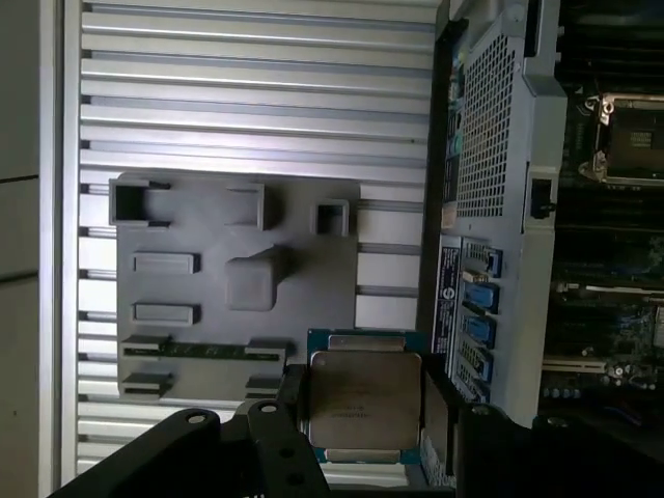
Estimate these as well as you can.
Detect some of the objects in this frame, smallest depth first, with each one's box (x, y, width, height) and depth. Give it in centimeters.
1. metal CPU socket: [309, 351, 112, 99]; 15.6 cm
2. metal computer case: [442, 1, 123, 425]; 23.1 cm
3. metal CPU socket: [579, 93, 85, 93]; 34.7 cm
4. computer motherboard: [540, 0, 124, 458]; 35.0 cm
5. gray plastic tray: [110, 172, 249, 228]; 37.2 cm

